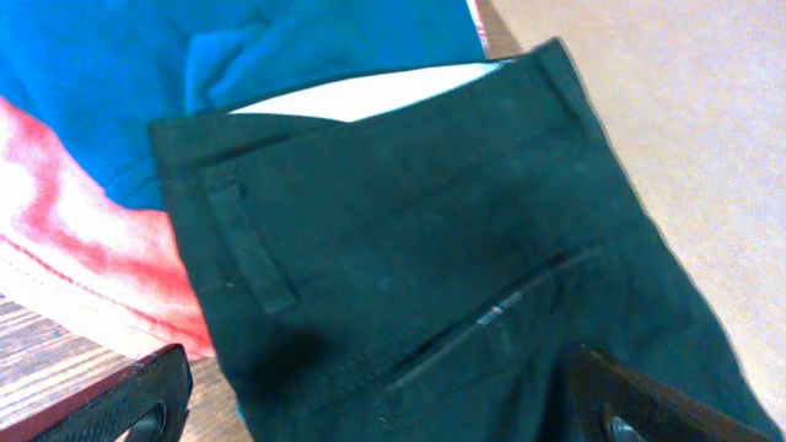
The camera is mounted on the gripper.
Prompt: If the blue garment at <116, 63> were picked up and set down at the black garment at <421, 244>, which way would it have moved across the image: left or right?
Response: Right

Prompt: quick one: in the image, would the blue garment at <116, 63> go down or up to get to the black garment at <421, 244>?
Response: Down

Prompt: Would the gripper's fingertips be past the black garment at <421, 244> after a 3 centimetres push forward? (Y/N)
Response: N

